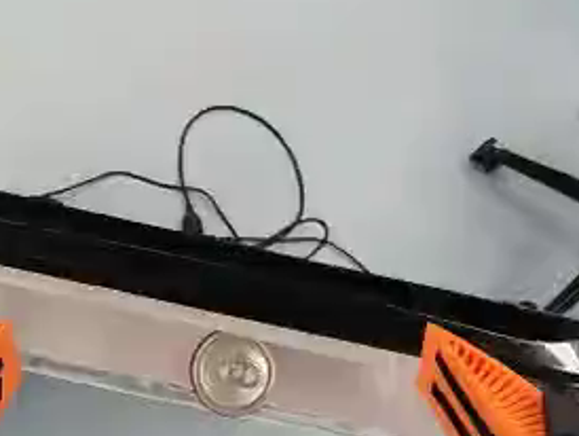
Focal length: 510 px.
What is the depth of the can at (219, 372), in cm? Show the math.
Physical size ≈ 5.4 cm
Opposite edges: (189, 365), (271, 385)
Size in pixels = √((271 - 189)² + (385 - 365)²) = 84 px
Distance = focal length × physical size / size in pixels = 510 × 5.4 / 84 = 32.8 cm
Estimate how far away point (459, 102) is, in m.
1.22
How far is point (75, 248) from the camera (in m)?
0.27
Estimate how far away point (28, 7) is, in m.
1.21
